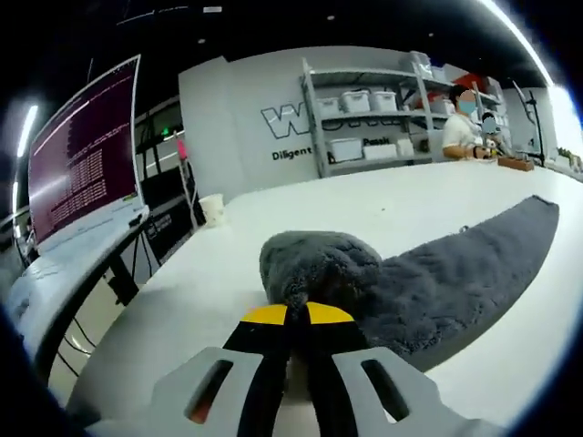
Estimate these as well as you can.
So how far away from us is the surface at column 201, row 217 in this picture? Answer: The surface at column 201, row 217 appears at a camera distance of 242.0 cm.
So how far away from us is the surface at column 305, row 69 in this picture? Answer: The surface at column 305, row 69 appears at a camera distance of 162.1 cm.
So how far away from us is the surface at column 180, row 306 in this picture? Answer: The surface at column 180, row 306 appears at a camera distance of 21.3 cm.
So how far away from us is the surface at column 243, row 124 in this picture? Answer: The surface at column 243, row 124 appears at a camera distance of 231.1 cm.
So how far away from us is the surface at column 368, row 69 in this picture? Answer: The surface at column 368, row 69 appears at a camera distance of 163.8 cm.
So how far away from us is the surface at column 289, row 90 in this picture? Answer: The surface at column 289, row 90 appears at a camera distance of 223.4 cm.
